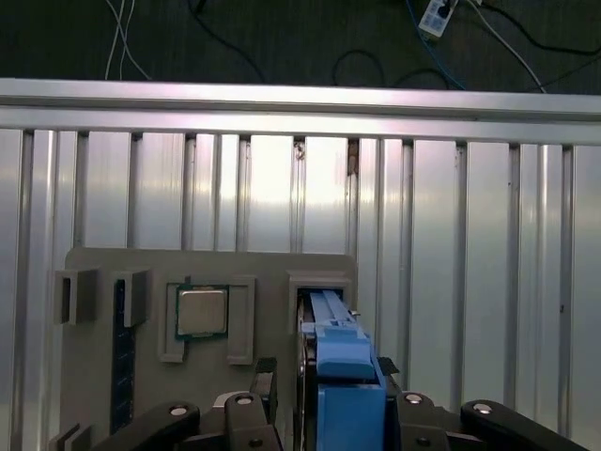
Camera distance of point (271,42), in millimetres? Point (271,42) sits about 1118 mm away.
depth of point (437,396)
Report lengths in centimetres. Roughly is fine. Point (437,396) sits about 27 cm away.
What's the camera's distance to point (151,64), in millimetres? The camera is 1123 mm from point (151,64).
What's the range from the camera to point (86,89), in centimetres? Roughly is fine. The camera is 27 cm from point (86,89).
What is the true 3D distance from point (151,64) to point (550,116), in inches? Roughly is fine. That's roughly 45 in.
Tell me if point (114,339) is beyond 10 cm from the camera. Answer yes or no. Yes.
